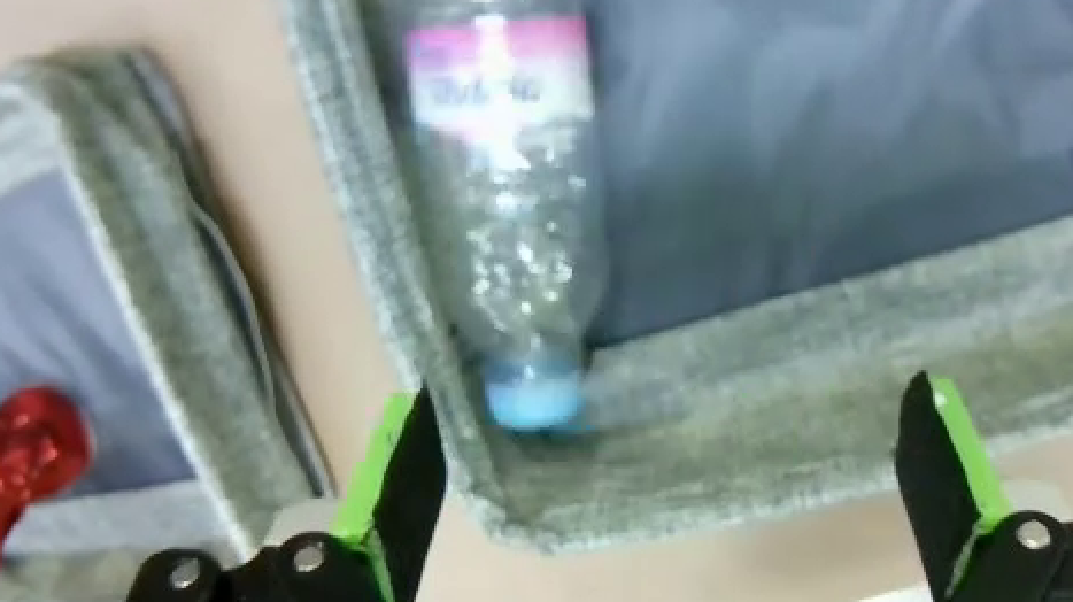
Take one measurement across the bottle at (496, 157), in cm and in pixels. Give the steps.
Physical size ~ 5.9 cm
Edges: (415, 164), (594, 150)
Size in the image = sqrt((594 - 415)**2 + (164 - 150)**2) = 180 px
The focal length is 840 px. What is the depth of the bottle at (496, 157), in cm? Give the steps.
Distance from the camera = focal length * physical size / size in the image = 840 * 5.9 / 180 = 27.5 cm
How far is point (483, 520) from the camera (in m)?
0.247
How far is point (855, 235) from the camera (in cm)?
29.4
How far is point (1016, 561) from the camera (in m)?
0.088
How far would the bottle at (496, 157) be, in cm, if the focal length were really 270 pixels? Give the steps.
Distance from the camera = focal length * physical size / size in the image = 270 * 5.9 / 180 = 8.8 cm
